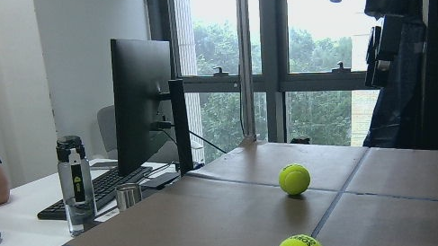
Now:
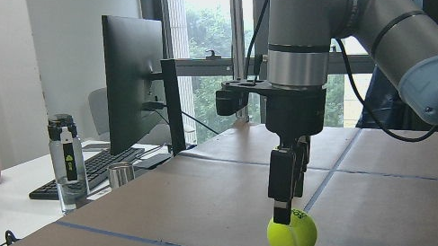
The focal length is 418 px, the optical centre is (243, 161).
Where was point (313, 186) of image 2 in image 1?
[321, 208]
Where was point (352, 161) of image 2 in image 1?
[360, 182]
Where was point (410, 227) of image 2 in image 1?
out of view
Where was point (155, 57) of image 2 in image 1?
[163, 78]
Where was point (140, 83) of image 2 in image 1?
[148, 104]
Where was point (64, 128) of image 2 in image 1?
[72, 150]
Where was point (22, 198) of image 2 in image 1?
[30, 218]
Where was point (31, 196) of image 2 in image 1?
[40, 216]
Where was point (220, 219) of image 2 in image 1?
[228, 243]
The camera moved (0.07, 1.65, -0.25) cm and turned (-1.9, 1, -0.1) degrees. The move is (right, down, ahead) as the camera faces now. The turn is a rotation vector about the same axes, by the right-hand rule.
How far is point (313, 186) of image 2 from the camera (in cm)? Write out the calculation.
In image 1: (321, 208)
Lens distortion: small
Corrected for the turn = (321, 208) rotated by (1.9, -1, 0.1) degrees = (313, 194)
Disparity in y = 194 - 186 = 8 px, too small to triangulate
Depth by eye ≈ 82.6 cm
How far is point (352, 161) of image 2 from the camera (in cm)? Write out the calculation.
In image 1: (360, 182)
Lens distortion: small
Corrected for the turn = (360, 182) rotated by (1.9, -1, 0.1) degrees = (352, 168)
Disparity in y = 168 - 161 = 7 px, too small to triangulate
Depth by eye ≈ 96.7 cm
